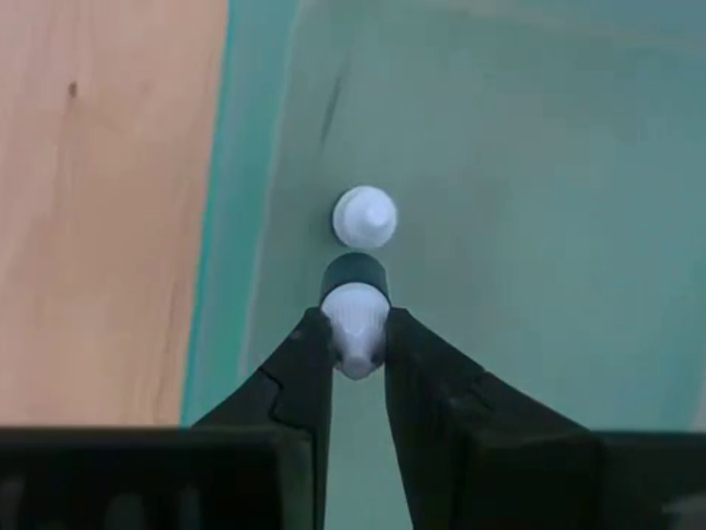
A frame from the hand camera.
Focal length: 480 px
Q1. Report the point-to-point distance between the small food coloring bottle at (355, 312) and the surface at (447, 377). Measure in millimeters.
A1. 30

Q2. Hey, which is nearer the camera, the small food coloring bottle at (355, 312) or the surface at (56, 346)?
A2. small food coloring bottle at (355, 312)

Q3. What's the depth of the surface at (159, 246) in this frame in millimeters?
A3. 159

